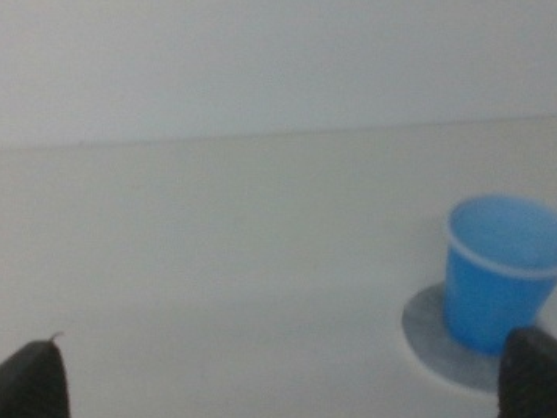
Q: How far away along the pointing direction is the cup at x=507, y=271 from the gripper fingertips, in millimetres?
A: 216 millimetres
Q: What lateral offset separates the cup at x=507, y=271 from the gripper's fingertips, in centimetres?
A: right by 12.0 centimetres
